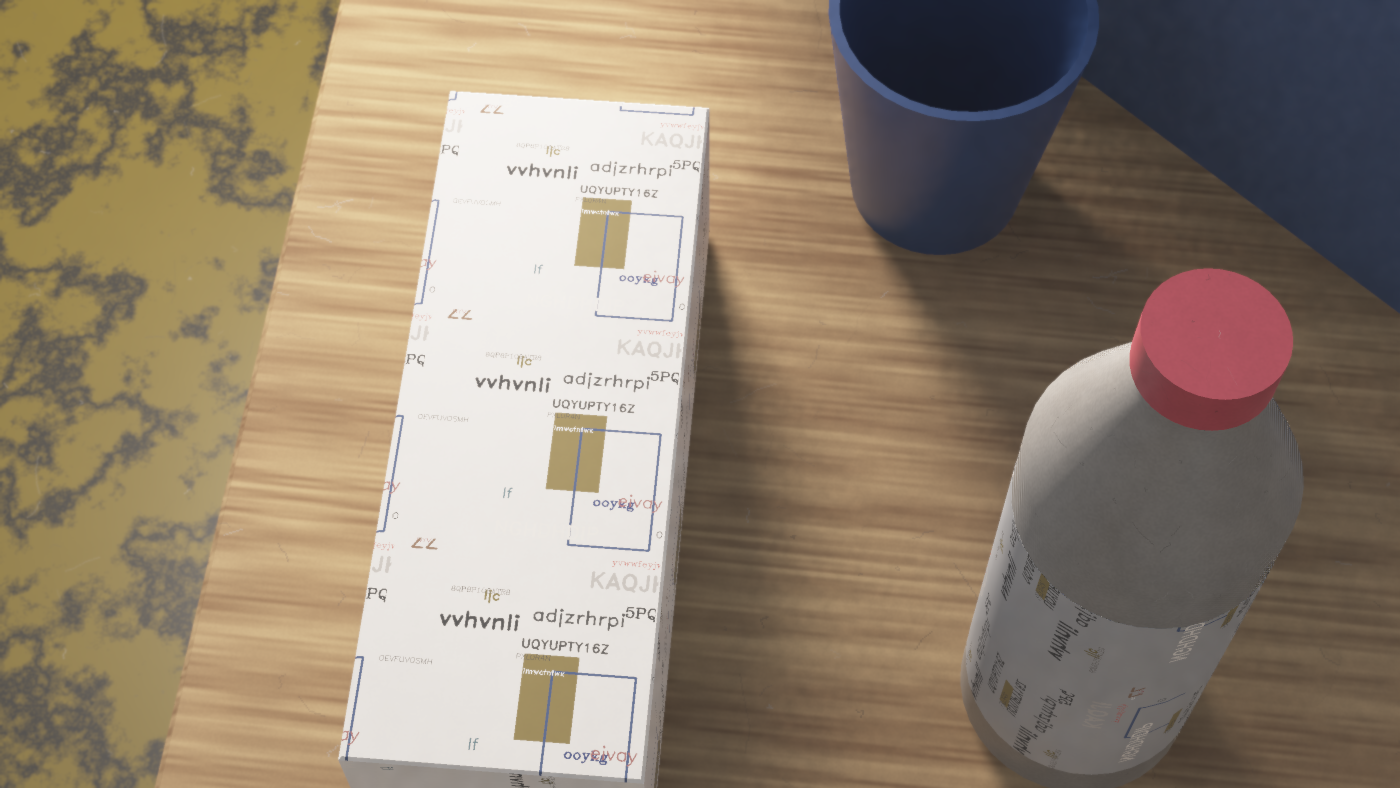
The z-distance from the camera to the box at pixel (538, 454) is 0.560 m.
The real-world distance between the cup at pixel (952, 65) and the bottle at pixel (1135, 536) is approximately 0.245 m.
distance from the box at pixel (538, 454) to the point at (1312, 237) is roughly 0.258 m
